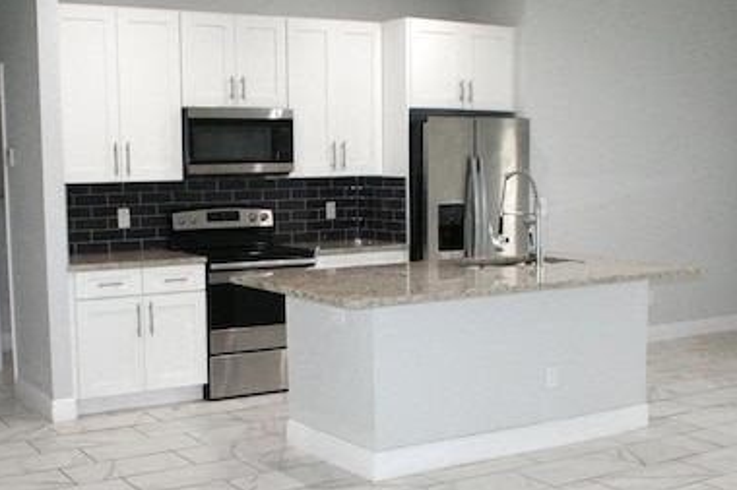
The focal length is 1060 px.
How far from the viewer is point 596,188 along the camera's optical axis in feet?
25.8

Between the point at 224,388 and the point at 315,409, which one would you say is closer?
the point at 315,409

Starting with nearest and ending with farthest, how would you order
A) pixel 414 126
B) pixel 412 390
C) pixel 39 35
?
pixel 412 390 → pixel 39 35 → pixel 414 126

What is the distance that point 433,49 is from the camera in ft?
23.0

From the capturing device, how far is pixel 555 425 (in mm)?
5323

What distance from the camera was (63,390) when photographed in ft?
19.1

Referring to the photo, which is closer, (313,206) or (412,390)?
(412,390)

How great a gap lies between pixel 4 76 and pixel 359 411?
3.20 meters

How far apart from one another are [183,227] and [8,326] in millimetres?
2115

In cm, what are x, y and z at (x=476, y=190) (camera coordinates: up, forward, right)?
(35, 695, 70)

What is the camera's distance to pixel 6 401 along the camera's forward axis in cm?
635

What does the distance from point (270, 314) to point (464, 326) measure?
1823 millimetres

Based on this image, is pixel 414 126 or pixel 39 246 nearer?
pixel 39 246

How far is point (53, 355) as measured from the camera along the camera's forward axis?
5.79 metres

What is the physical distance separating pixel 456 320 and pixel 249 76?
243 cm

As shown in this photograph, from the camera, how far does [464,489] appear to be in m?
4.61

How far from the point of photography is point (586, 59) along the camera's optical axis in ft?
25.4

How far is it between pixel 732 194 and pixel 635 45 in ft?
5.49

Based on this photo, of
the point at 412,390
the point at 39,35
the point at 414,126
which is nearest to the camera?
the point at 412,390

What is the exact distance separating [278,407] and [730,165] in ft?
15.3

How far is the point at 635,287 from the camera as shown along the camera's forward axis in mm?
5602

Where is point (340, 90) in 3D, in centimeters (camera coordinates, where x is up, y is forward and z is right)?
(101, 693, -19)

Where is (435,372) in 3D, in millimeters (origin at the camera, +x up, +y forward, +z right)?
(-589, 4855, 306)
